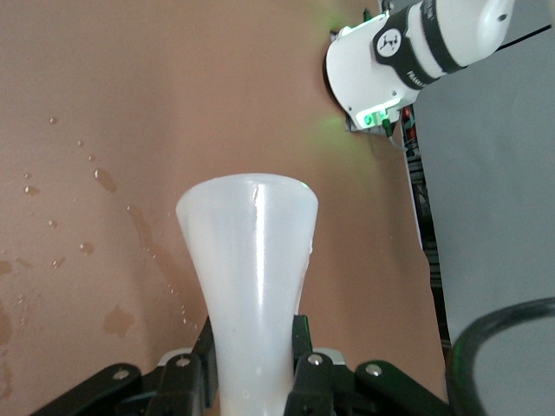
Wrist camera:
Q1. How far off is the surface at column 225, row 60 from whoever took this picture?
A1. 43.3 cm.

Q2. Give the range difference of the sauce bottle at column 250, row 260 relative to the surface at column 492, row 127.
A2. -97.7 cm.

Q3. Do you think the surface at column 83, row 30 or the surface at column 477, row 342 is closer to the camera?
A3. The surface at column 477, row 342.

